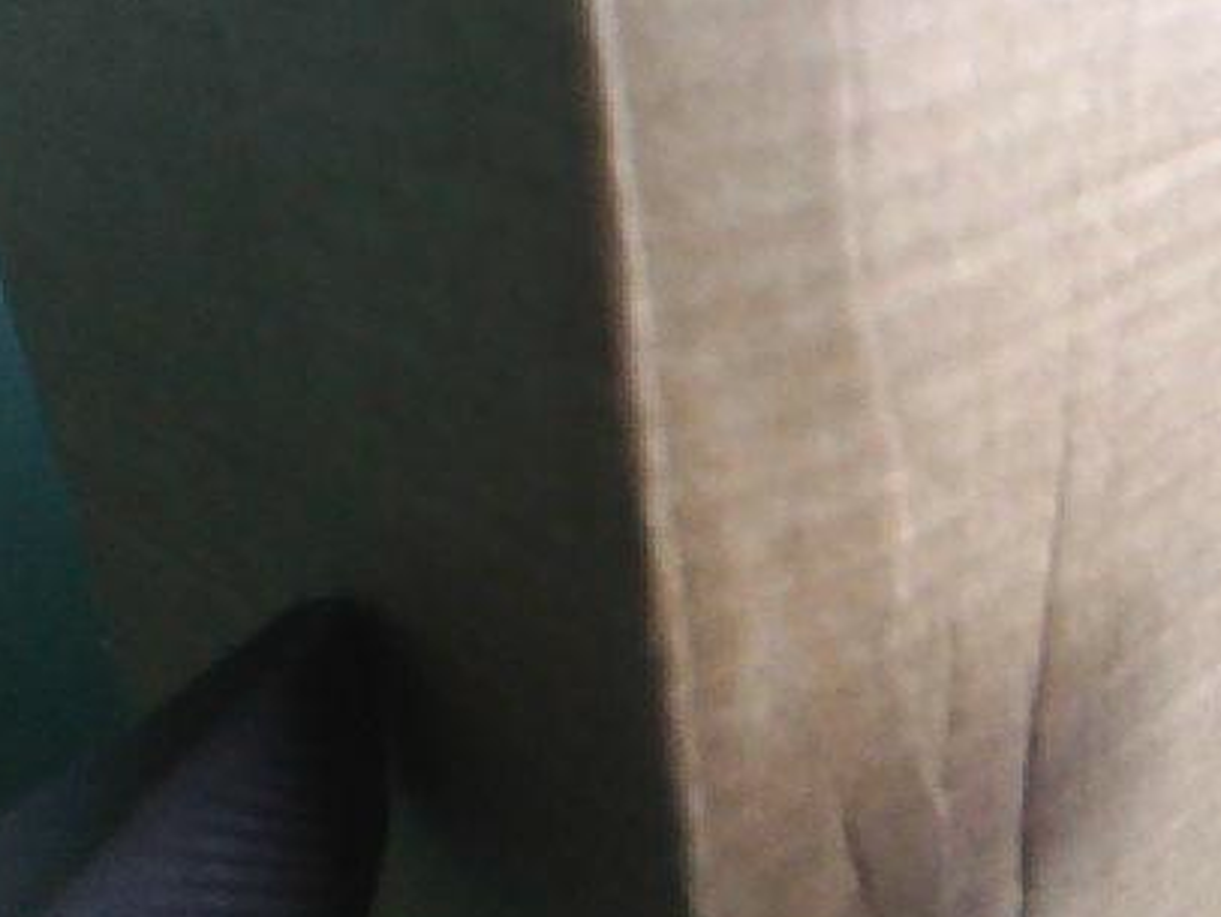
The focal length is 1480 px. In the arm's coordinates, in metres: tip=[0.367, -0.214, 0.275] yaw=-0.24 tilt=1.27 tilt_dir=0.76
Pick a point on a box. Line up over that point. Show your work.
Box: pixel (1018, 257)
Where the gripper would land: (842, 692)
Gap right in the image ≈ -0.013 m, ignoring height (the point only appears right of the landing spot because of the viewpoint)
Gap up in the image ≈ 0.026 m
Image right, in the arm's axes = (cos(yaw), sin(yaw)) = (cos(-0.24), sin(-0.24)) = (0.971, -0.238)
Image up, in the arm's axes = (-sin(yaw), cos(yaw)) = (0.238, 0.971)
Move = gap right * image right + gap up * image up = -0.013 * (0.971, -0.238) + 0.026 * (0.238, 0.971) = (-0.006, 0.028) m
Goal = tip + move = (0.367, -0.214) + (-0.006, 0.028) = (0.361, -0.186) m
Distance to move = sqrt((-0.006)^2 + 0.028^2) = 0.029 m
Lined up already (within 0.02 m)? 0.029 >= 0.02, so no
